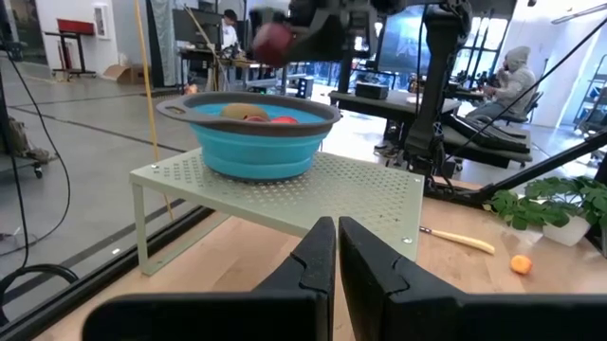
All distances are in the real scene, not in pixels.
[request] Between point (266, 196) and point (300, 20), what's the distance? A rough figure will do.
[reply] 0.2 metres
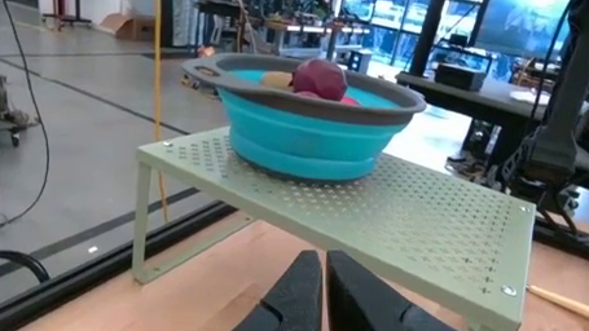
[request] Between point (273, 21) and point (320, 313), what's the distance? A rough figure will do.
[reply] 4.8 metres
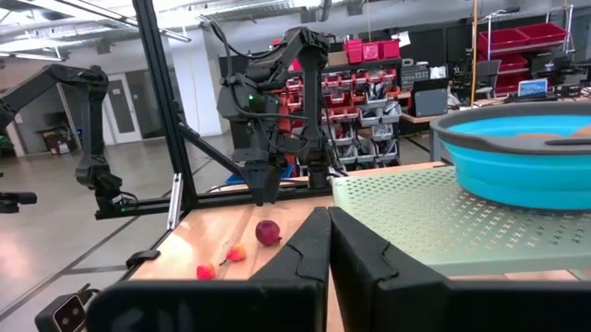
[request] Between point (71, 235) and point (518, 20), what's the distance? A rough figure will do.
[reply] 6.2 metres
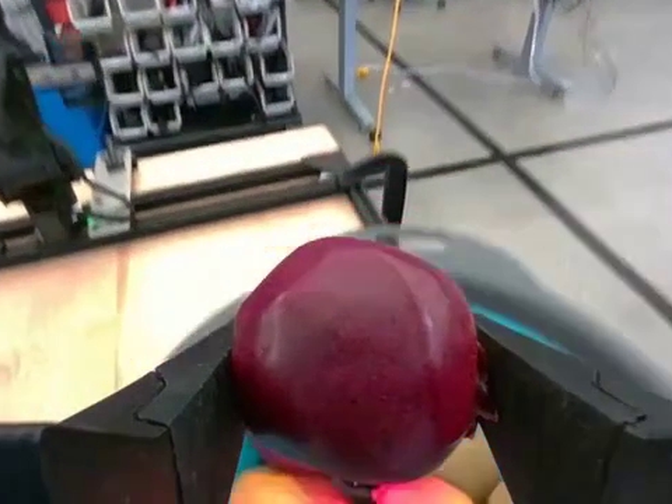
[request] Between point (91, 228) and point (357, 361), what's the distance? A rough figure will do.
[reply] 0.6 metres
